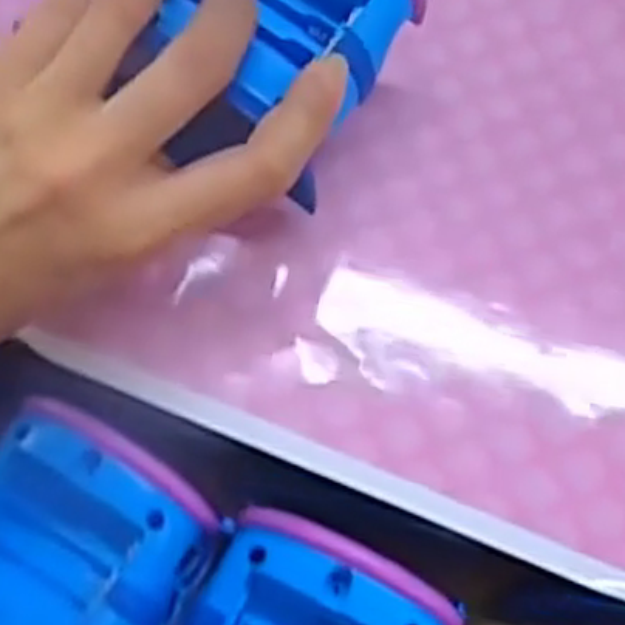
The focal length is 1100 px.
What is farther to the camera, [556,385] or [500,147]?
[500,147]

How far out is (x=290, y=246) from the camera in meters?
0.38

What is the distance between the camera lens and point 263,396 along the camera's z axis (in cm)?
36.1

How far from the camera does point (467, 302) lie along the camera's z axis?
1.221ft

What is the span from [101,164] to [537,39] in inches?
7.44

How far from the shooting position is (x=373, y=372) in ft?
1.20

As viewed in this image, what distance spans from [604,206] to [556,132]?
34mm

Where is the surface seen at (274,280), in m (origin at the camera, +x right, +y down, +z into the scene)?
(-0.012, -0.011, 0.376)

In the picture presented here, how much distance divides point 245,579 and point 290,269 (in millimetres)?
101

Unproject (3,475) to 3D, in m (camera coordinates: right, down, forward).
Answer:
(-0.100, 0.052, 0.377)

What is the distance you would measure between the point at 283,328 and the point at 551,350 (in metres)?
0.09

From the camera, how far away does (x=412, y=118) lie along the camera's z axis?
398 millimetres

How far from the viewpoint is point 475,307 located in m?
0.37

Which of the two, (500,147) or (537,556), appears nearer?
(537,556)

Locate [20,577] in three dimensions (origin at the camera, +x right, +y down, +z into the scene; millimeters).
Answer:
(-92, 83, 369)

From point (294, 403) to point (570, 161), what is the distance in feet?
0.43

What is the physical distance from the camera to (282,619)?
364 mm

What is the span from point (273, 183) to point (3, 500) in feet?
0.47

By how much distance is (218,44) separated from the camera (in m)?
0.32

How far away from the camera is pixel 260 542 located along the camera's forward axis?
1.186ft
